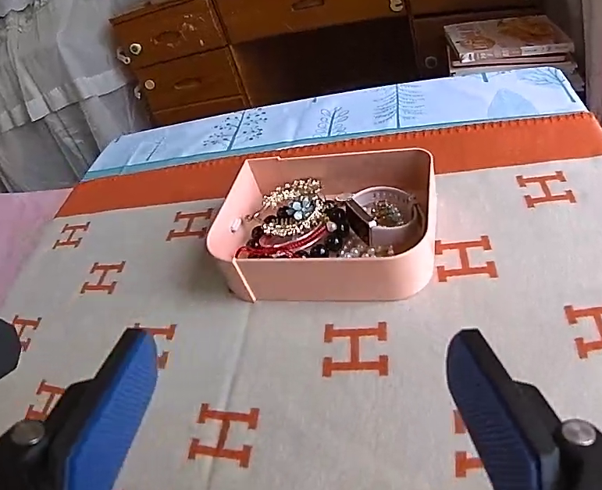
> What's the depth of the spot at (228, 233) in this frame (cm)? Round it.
41 centimeters
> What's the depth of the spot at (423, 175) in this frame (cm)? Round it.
40 centimeters
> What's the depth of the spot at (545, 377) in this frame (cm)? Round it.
27 centimeters
